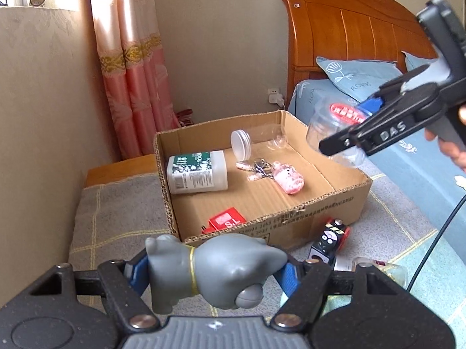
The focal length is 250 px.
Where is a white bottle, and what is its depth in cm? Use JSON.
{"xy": [196, 172], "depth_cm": 33.3}
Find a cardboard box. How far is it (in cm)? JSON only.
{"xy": [317, 215], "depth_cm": 26.1}
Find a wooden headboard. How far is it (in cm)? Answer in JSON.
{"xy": [350, 28], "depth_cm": 106.9}
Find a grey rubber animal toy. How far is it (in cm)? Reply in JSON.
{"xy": [214, 272], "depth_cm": 11.0}
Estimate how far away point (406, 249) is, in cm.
26.7
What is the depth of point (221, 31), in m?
1.14
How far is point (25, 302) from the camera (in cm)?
5.5
